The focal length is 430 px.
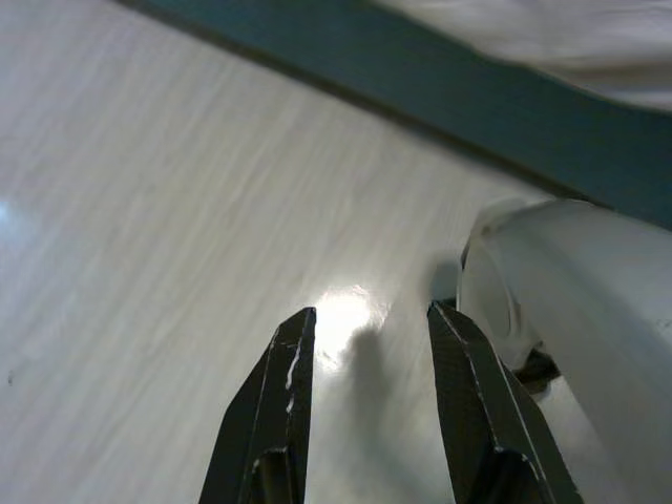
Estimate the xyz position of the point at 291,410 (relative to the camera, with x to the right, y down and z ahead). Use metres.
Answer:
(-0.008, 0.028, 0.074)

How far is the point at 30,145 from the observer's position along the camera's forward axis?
588 millimetres

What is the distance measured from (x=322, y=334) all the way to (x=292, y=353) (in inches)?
17.48

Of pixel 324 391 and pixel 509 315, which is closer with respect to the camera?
pixel 509 315

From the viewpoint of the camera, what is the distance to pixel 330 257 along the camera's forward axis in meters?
0.539

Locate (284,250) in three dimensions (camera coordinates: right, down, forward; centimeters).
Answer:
(-6.9, -0.1, 54.1)

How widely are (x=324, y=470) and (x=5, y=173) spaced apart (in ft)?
1.885

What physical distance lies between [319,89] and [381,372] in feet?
1.268

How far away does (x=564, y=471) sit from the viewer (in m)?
0.062

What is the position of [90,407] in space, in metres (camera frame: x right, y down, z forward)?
(-0.294, 0.186, 0.503)

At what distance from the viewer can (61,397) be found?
0.507 meters

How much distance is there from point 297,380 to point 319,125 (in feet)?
1.734

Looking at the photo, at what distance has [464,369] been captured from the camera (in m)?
0.083

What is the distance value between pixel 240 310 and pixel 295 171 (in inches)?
7.54

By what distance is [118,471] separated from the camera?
48.5 cm

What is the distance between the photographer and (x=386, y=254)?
0.538 m

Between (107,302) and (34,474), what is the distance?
0.206m

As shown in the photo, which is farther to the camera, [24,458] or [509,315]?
[24,458]

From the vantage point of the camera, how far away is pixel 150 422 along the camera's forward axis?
49.6 cm

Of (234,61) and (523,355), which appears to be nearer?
(523,355)

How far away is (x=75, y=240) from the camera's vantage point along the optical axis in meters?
0.552
